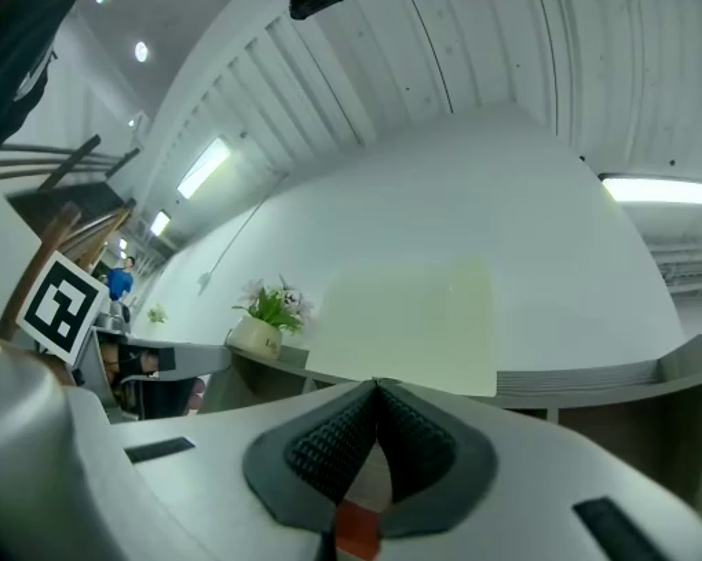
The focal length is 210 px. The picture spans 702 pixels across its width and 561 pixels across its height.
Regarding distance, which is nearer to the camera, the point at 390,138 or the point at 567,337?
the point at 567,337

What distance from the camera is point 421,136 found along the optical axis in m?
0.99

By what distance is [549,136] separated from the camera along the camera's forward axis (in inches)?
19.84

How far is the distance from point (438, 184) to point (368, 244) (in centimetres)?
33.6

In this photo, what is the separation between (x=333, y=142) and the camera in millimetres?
1515

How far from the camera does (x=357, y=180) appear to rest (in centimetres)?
97.7

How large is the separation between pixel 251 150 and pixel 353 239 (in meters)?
1.79

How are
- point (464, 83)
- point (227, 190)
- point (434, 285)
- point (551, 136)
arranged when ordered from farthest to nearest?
point (227, 190), point (464, 83), point (551, 136), point (434, 285)

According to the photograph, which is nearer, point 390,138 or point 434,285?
point 434,285

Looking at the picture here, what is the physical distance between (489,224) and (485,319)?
265 millimetres

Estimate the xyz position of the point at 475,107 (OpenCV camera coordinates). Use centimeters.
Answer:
(81.3, -118.5, 99.3)

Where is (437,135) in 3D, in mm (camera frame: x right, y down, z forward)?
(451, -799, 924)

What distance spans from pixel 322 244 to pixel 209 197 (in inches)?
96.45

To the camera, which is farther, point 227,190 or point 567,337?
point 227,190

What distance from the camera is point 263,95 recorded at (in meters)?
1.28

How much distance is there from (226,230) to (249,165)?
697mm

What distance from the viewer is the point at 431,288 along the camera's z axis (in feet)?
1.41

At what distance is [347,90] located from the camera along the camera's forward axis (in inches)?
39.35

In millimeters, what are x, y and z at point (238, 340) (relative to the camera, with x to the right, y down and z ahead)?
(-266, 141, 465)

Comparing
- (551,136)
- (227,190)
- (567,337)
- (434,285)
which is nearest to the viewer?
(567,337)

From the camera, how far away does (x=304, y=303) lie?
0.53 m

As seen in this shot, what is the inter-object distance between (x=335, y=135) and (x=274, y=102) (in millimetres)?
579

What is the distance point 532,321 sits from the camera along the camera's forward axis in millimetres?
282
